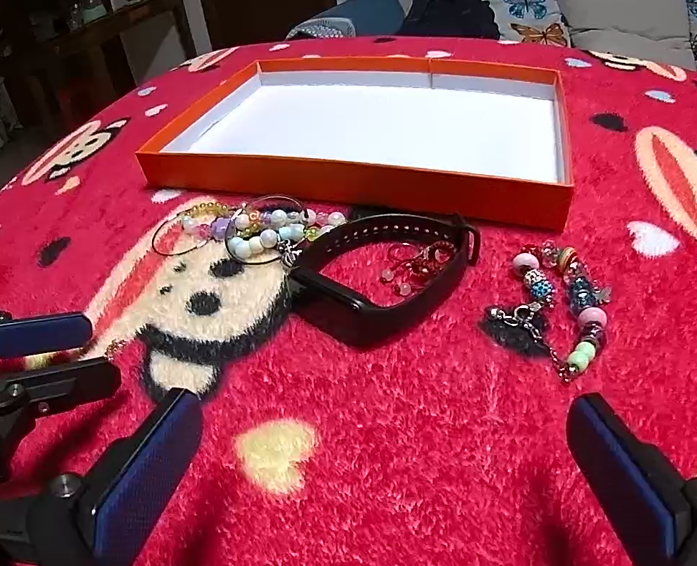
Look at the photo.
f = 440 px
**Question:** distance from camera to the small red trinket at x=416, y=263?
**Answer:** 21.0 cm.

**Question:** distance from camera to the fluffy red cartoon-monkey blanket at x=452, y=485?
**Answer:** 13.4 cm.

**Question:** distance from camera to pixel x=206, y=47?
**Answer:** 234.9 cm.

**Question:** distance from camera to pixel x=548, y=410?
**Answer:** 14.6 cm.

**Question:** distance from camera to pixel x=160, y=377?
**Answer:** 18.6 cm.

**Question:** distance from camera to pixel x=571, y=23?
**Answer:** 135.9 cm.

